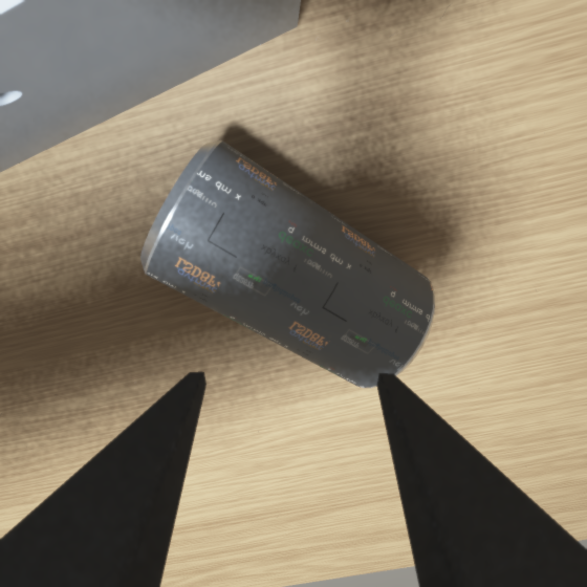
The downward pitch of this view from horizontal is 64°.
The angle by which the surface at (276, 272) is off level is 15°.
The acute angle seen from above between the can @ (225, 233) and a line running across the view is 33°.
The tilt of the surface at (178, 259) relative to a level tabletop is 13°.
